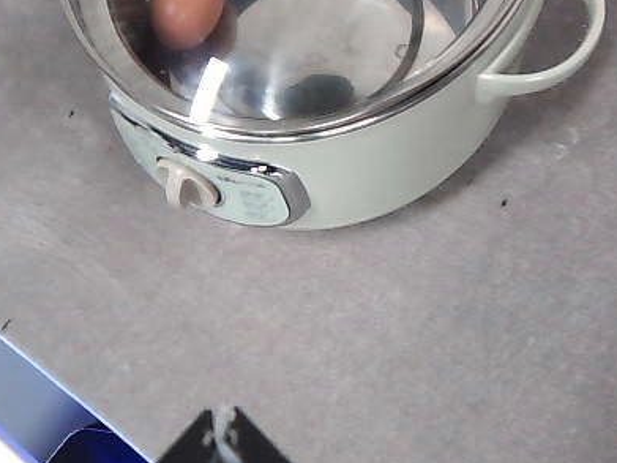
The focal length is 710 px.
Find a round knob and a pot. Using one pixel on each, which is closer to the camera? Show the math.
Round knob: pixel (186, 188), depth ≈ 38.0 cm
Pot: pixel (352, 78), depth ≈ 43.0 cm
Comparison: 38.0 < 43.0
Closer: round knob
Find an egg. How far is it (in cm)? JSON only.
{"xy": [186, 3], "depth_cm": 43.0}
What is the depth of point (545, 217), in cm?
42.5
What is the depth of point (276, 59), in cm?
45.2
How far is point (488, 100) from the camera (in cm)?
34.8
